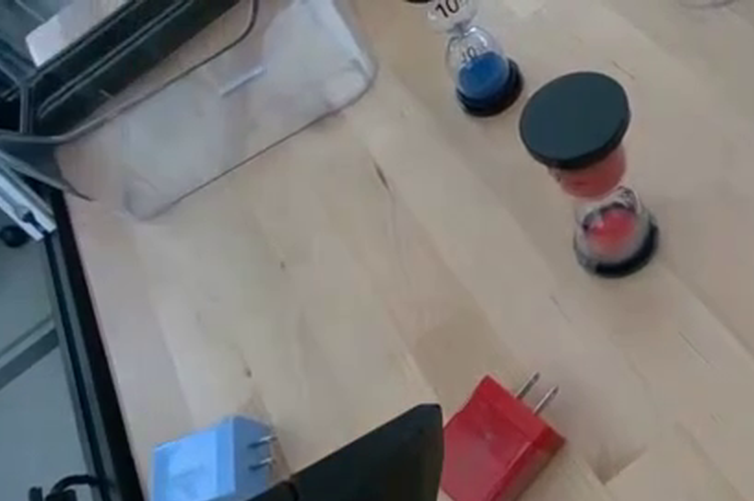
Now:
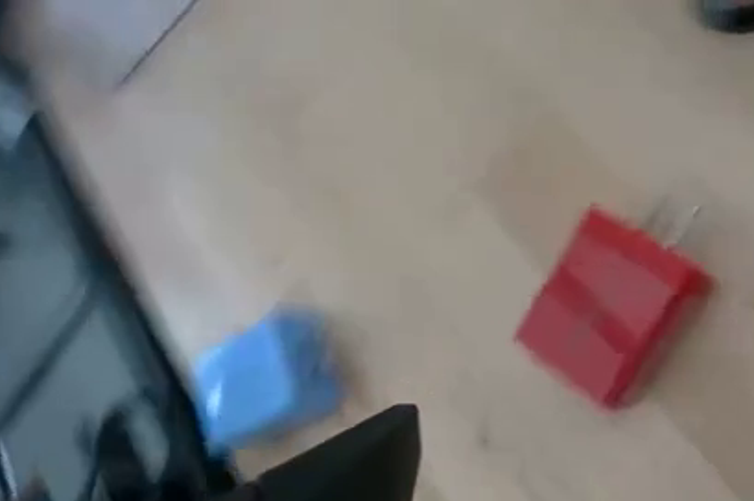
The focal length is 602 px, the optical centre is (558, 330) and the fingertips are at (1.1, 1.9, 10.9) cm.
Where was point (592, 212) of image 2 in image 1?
[486, 380]
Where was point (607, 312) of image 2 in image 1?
[485, 451]
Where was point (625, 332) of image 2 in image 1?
[495, 467]
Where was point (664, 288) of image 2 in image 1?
[528, 439]
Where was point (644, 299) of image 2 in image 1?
[514, 445]
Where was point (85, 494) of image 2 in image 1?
out of view
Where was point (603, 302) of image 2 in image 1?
[485, 444]
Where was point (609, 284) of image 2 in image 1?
[491, 431]
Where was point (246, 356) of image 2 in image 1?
[197, 447]
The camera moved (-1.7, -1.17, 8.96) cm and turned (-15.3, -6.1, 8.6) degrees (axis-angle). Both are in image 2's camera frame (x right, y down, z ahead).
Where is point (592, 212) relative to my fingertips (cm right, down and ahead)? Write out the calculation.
Same point in image 1: (486, 380)
Lens distortion: small
With the camera's turn undone = (486, 380) rotated by (15.3, 6.1, -8.6) degrees = (546, 224)
Shift in x = 546 − 592 = -46 px
Pixels from centre = 546 − 558 = -12 px
Depth = (focal length × move right − pixels from centre × move ahead) / shift = (602 × (-1.7) − (-12) × 8.96) / (-46) = (-1023.4 − (-107.52)) / (-46) = -915.88 / (-46) = 19.9 cm
Right of the camera = (x − centre x) × depth / focal length = (592 − 558) × 19.9 / 602 = 1.1 cm
Down from the camera = (y − centre y) × depth / focal length = (212 − 330) × 19.9 / 602 = -3.9 cm
From the fingertips = (right, down, depth) − fingertips = (1.1, -3.9, 19.9) − (1.1, 1.9, 10.9) = (0.0, -5.8, 9.0) cm
Would the fingertips close on that exact spot? no
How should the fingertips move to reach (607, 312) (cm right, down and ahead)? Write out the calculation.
Same point in image 1: (485, 451)
Lens distortion: small
With the camera's turn undone = (485, 451) rotated by (15.3, 6.1, -8.6) degrees = (557, 293)
Shift in x = 557 − 607 = -50 px
Pixels from centre = 557 − 558 = -1 px
Depth = (focal length × move right − pixels from centre × move ahead) / shift = (602 × (-1.7) − (-1) × 8.96) / (-50) = (-1023.4 − (-8.96)) / (-50) = -1014.44 / (-50) = 20.3 cm
Right of the camera = (x − centre x) × depth / focal length = (607 − 558) × 20.3 / 602 = 1.7 cm
Down from the camera = (y − centre y) × depth / focal length = (312 − 330) × 20.3 / 602 = -0.6 cm
From the fingertips = (right, down, depth) − fingertips = (1.7, -0.6, 20.3) − (1.1, 1.9, 10.9) = (0.6, -2.5, 9.4) cm
Would the fingertips close on that exact spot? no
